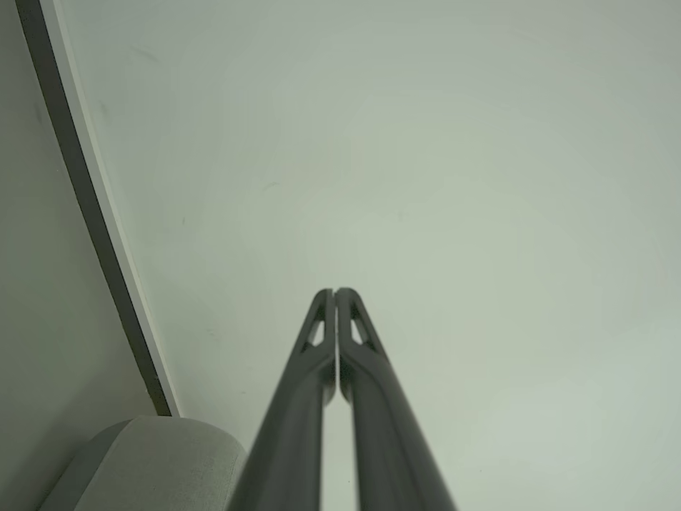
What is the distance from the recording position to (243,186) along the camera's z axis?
2.089 ft

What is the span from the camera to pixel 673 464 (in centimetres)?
100.2

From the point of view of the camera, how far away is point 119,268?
0.700 m

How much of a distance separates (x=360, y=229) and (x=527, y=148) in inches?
12.46

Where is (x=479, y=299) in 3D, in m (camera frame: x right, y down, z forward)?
(0.294, 0.093, 0.741)

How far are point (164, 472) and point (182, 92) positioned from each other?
25.18 inches

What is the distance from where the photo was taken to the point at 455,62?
0.549m

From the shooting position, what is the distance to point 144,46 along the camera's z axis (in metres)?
0.535

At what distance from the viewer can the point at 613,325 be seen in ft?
2.500

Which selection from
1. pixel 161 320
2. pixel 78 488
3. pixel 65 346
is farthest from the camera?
pixel 161 320

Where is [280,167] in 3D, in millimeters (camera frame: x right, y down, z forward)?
(-106, -155, 621)

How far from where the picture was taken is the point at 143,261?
70.6 centimetres

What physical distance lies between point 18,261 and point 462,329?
0.840 m

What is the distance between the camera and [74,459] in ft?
1.957

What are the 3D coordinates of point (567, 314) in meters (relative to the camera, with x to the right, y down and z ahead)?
(0.488, 0.126, 0.751)

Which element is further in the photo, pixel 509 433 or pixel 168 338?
pixel 509 433

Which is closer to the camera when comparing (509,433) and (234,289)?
(234,289)

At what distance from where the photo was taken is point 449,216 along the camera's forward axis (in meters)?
0.660

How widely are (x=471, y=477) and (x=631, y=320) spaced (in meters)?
0.644

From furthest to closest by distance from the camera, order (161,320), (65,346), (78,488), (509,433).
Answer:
(509,433) > (161,320) > (65,346) > (78,488)

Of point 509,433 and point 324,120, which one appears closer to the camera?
point 324,120

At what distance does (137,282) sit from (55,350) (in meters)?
0.195

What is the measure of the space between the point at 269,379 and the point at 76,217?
547 millimetres
